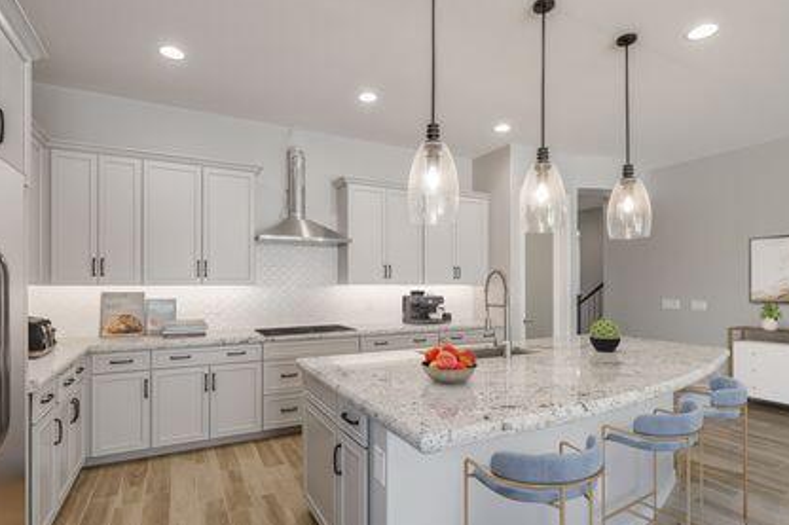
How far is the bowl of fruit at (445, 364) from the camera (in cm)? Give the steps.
Opposite edges: (421, 364), (477, 364)
True span ≈ 24.4 cm
Span in pixels = 477 − 421 = 56 px
Focal length ≈ 430 px
Distance = focal length × true span ÷ span in pixels = 430 × 24.4 ÷ 56 = 187.4 cm
